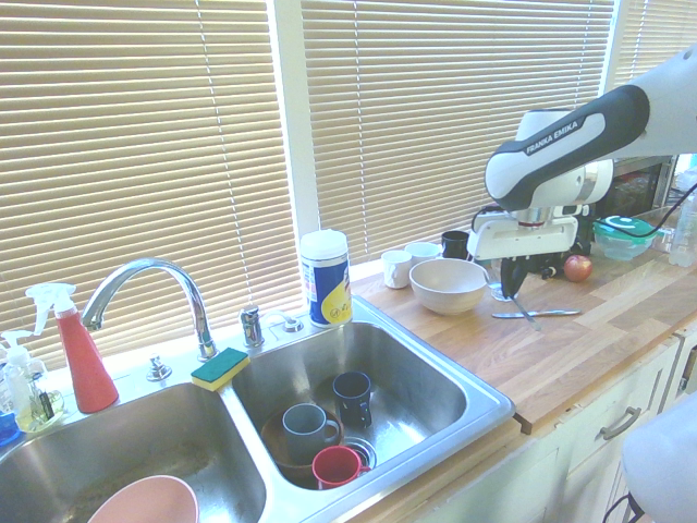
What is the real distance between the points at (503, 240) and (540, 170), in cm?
23.4
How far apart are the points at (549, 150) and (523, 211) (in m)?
0.207
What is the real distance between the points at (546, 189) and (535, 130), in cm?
13.2
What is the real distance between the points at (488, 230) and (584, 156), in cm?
26.7
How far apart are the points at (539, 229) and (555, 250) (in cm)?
6.0
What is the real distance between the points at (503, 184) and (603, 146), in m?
0.148
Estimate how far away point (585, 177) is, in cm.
59.2
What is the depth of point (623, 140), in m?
0.443
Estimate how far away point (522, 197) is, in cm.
58.4
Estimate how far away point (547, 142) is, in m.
0.523
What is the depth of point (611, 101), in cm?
44.5
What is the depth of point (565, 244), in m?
0.786
